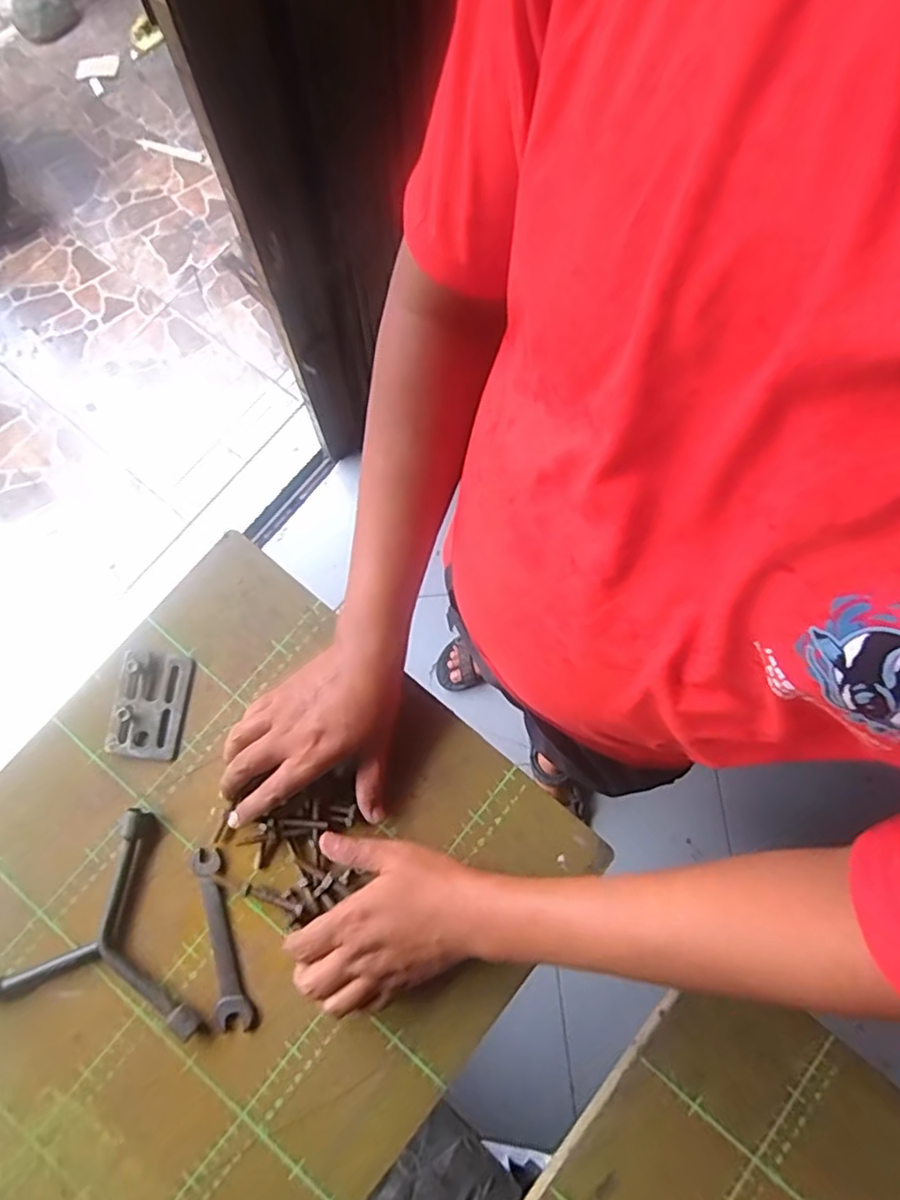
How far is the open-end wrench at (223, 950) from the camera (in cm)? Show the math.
Edge pixels: (200, 847), (244, 1032)
Physical span parallel to the image plane ≈ 13.6 cm
Apparent span = √((244 - 200)² + (1032 - 847)²) = 190 px
Focal length ≈ 620 px
Depth = focal length × physical span / apparent span = 620 × 13.6 / 190 = 44.4 cm
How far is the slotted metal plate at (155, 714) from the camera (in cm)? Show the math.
Edge pixels: (161, 653), (139, 760)
Physical span parallel to the image plane ≈ 8.4 cm
Apparent span = √((161 - 139)² + (760 - 653)²) = 109 px
Depth = focal length × physical span / apparent span = 620 × 8.4 / 109 = 47.8 cm
